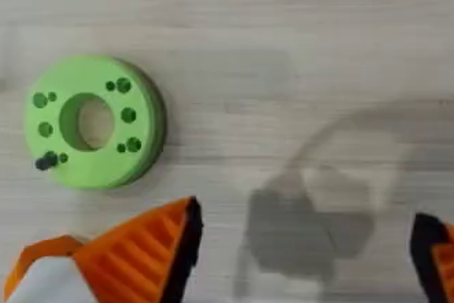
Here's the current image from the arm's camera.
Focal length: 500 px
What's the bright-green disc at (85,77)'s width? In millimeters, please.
90
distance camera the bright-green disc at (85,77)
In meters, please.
0.320
